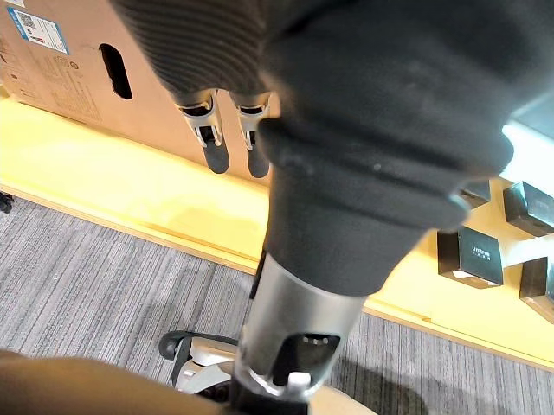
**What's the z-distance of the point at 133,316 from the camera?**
49.0 cm, roughly.

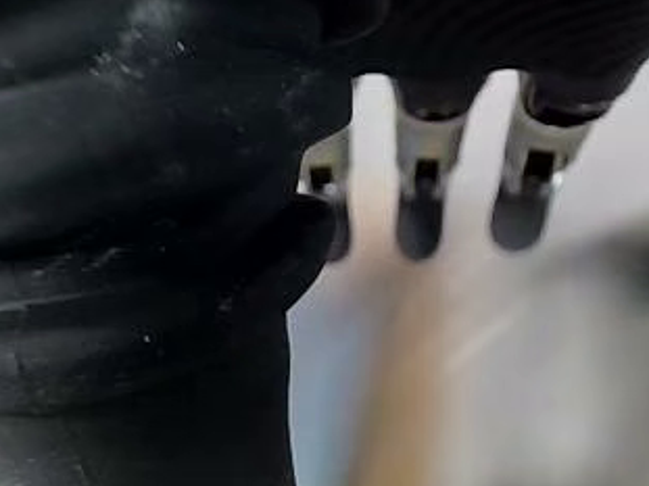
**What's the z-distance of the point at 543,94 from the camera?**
11.6 cm, roughly.

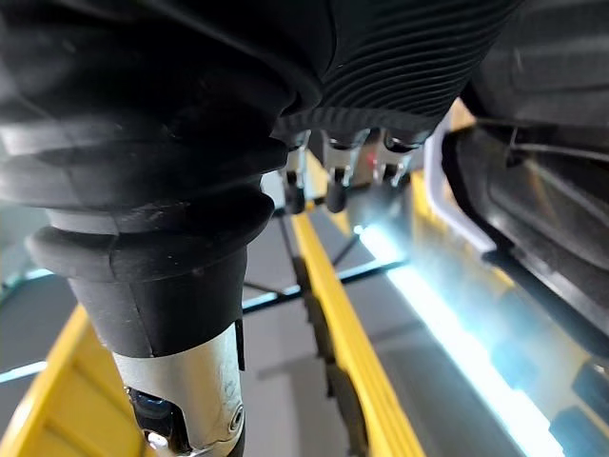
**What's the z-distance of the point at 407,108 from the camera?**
8.0 cm, roughly.

